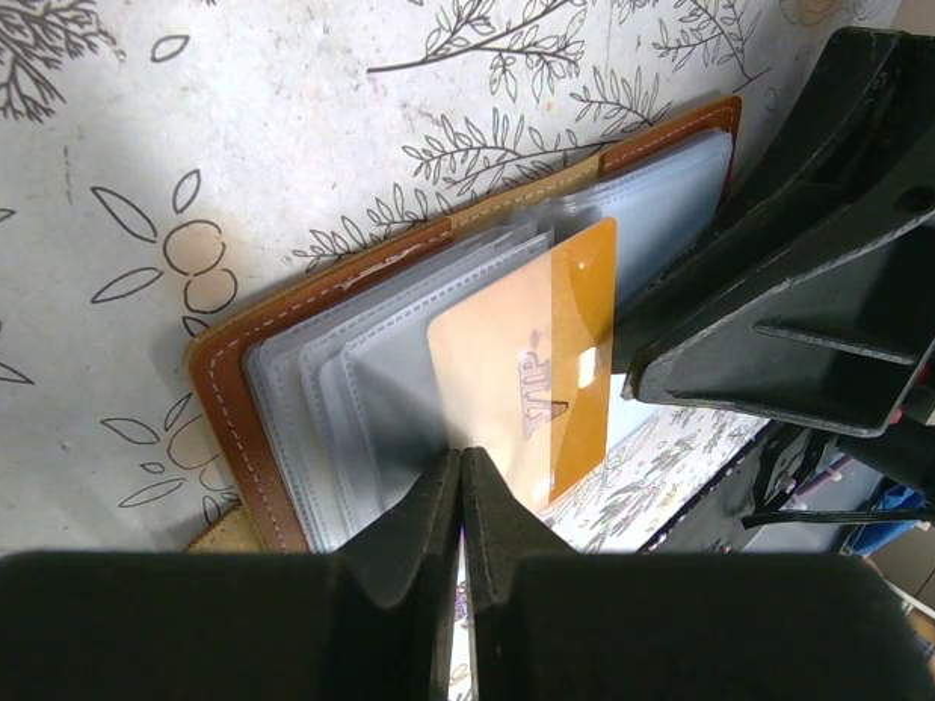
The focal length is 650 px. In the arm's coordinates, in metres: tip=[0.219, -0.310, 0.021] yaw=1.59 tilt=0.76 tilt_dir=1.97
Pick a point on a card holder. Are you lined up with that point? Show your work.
Card holder: at (215, 354)
Spot straight below the gripper: (423, 421)
Offset right in the image ≈ -0.044 m
Offset up in the image ≈ 0.042 m
Image right, in the arm's axes = (cos(yaw), sin(yaw)) = (cos(1.59), sin(1.59)) = (-0.019, 1.000)
Image up, in the arm's axes = (-sin(yaw), cos(yaw)) = (-1.000, -0.019)
Move = offset right × image right + offset up × image up = -0.044 × (-0.019, 1.000) + 0.042 × (-1.000, -0.019) = (-0.041, -0.045) m
Target = tip + move = (0.219, -0.310) + (-0.041, -0.045) = (0.178, -0.355) m
Length of the move = √((-0.041)² + (-0.045)²) = 0.061 m
Lined up (within 0.02 m)? 0.061 ≥ 0.02, so no
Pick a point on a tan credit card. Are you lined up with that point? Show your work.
Tan credit card: at (521, 339)
Spot straight below the gripper: (423, 421)
Offset right in the image ≈ 0.018 m
Offset up in the image ≈ 0.023 m
Image right, in the arm's axes = (cos(yaw), sin(yaw)) = (cos(1.59), sin(1.59)) = (-0.019, 1.000)
Image up, in the arm's axes = (-sin(yaw), cos(yaw)) = (-1.000, -0.019)
Move = offset right × image right + offset up × image up = 0.018 × (-0.019, 1.000) + 0.023 × (-1.000, -0.019) = (-0.023, 0.018) m
Target = tip + move = (0.219, -0.310) + (-0.023, 0.018) = (0.196, -0.292) m
Length of the move = √((-0.023)² + 0.018²) = 0.029 m
Lined up (within 0.02 m)? 0.029 ≥ 0.02, so no
